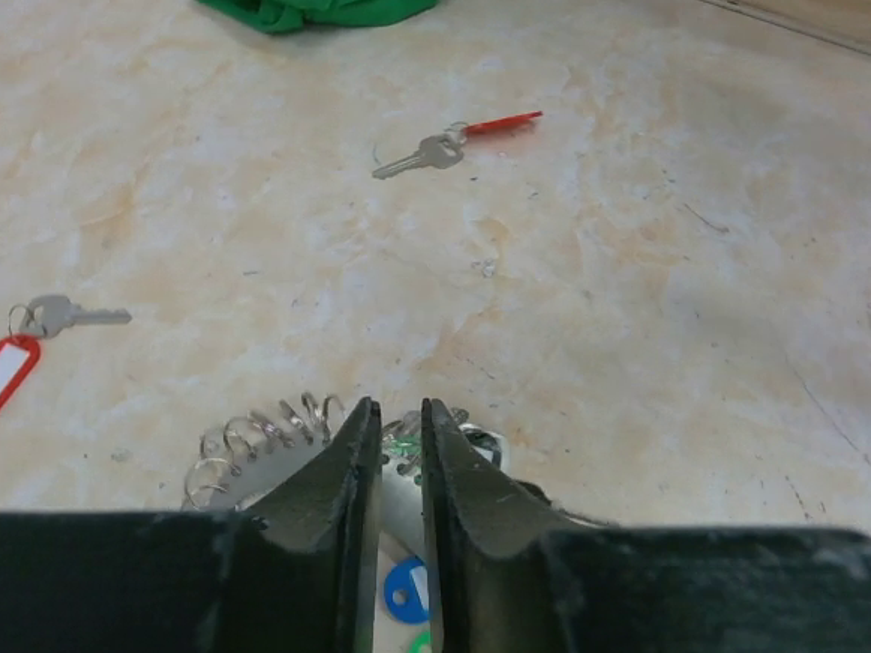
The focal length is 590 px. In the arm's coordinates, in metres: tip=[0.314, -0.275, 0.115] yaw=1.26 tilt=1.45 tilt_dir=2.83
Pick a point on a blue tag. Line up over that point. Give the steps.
Blue tag: pixel (407, 581)
Where the gripper would land: (417, 512)
Offset right in the image ≈ -0.004 m
Offset up in the image ≈ -0.023 m
Image right, in the arm's axes = (cos(yaw), sin(yaw)) = (cos(1.26), sin(1.26)) = (0.306, 0.952)
Image up, in the arm's axes = (-sin(yaw), cos(yaw)) = (-0.952, 0.306)
Move = offset right × image right + offset up × image up = -0.004 × (0.306, 0.952) + (-0.023) × (-0.952, 0.306) = (0.021, -0.011) m
Target = tip + move = (0.314, -0.275) + (0.021, -0.011) = (0.335, -0.286) m
Distance to move = √(0.021² + (-0.011)²) = 0.024 m
Lined up to begin with (within 0.02 m)? 0.024 ≥ 0.02, so no
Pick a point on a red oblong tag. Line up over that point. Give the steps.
Red oblong tag: pixel (9, 361)
Where the gripper would land: (417, 512)
Offset right in the image ≈ -0.187 m
Offset up in the image ≈ 0.071 m
Image right, in the arm's axes = (cos(yaw), sin(yaw)) = (cos(1.26), sin(1.26)) = (0.306, 0.952)
Image up, in the arm's axes = (-sin(yaw), cos(yaw)) = (-0.952, 0.306)
Move = offset right × image right + offset up × image up = -0.187 × (0.306, 0.952) + 0.071 × (-0.952, 0.306) = (-0.125, -0.156) m
Target = tip + move = (0.314, -0.275) + (-0.125, -0.156) = (0.189, -0.431) m
Distance to move = √((-0.125)² + (-0.156)²) = 0.200 m
Lined up to begin with (within 0.02 m)? 0.200 ≥ 0.02, so no
